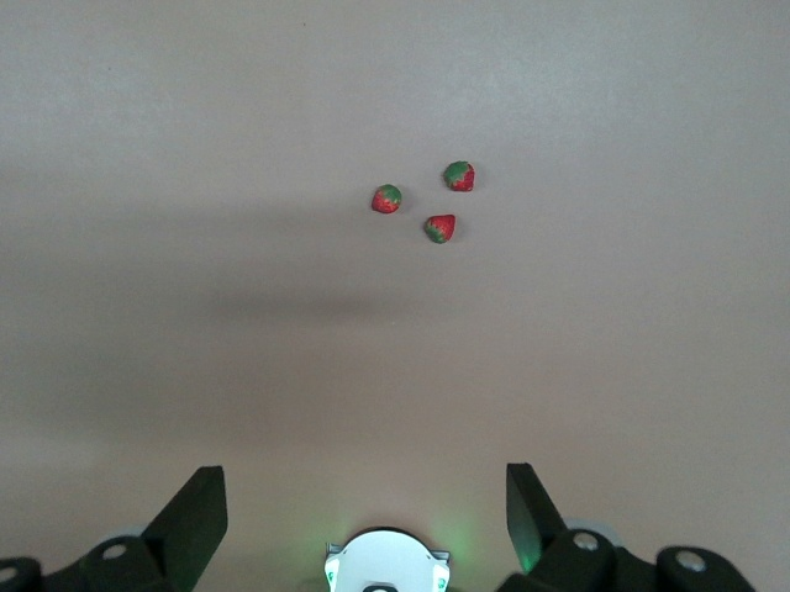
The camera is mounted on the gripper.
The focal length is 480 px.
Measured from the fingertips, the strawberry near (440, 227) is 16 inches away.
